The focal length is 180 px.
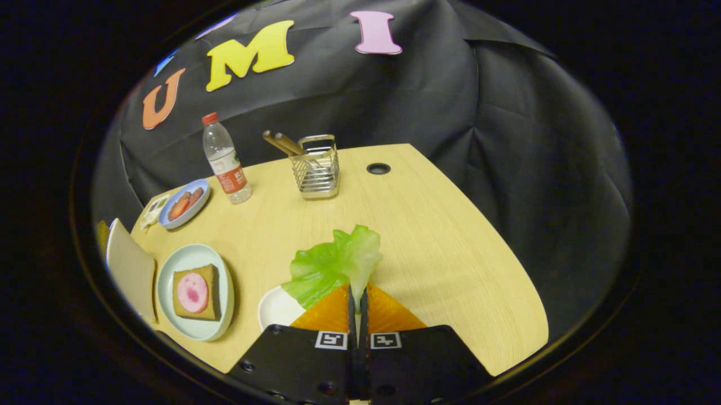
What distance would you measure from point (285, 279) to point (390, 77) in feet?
2.38

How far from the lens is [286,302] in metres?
0.17

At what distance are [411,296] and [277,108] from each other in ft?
2.24

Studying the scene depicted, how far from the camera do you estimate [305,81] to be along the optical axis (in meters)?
0.44

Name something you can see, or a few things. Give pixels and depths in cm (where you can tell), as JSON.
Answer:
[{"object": "water bottle", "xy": [226, 160]}, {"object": "pale round plate", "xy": [169, 270]}, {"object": "blue plate", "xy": [185, 202]}, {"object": "cream-coloured appliance", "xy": [130, 270]}, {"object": "wire holder", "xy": [316, 169]}, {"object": "wooden table", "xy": [439, 236], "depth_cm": 25.4}]

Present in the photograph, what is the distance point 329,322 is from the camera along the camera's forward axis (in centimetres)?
8.0

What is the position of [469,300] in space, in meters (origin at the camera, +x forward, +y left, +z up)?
(0.162, -0.125, -0.129)

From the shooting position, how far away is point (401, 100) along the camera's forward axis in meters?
0.56

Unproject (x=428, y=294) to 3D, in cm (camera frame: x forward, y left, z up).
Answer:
(17.8, -7.3, -11.7)

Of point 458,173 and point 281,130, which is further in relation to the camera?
point 458,173

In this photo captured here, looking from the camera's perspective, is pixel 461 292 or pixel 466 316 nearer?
pixel 466 316

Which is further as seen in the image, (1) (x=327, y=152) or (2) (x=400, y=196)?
(2) (x=400, y=196)

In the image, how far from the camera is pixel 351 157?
19.43 inches

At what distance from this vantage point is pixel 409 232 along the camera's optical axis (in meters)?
0.27

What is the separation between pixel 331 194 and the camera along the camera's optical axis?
0.34m

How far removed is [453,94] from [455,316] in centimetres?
79.2

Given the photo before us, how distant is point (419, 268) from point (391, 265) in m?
0.04

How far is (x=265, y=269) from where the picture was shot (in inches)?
8.22
